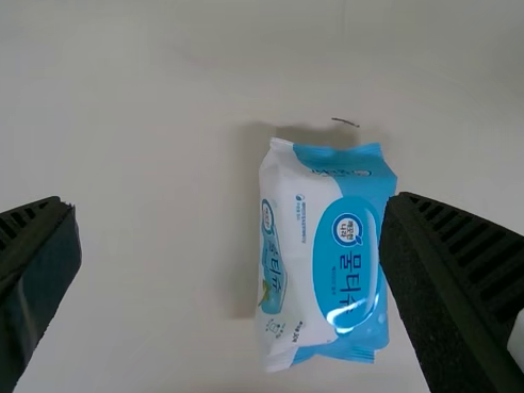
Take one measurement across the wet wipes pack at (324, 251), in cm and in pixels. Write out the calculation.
True span ≈ 13.6 cm
Opposite edges: (322, 355), (328, 147)
Apparent span = √((328 - 322)² + (355 - 147)²) = 208 px
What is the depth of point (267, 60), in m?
0.279
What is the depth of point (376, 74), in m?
0.306
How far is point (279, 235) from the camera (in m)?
0.245
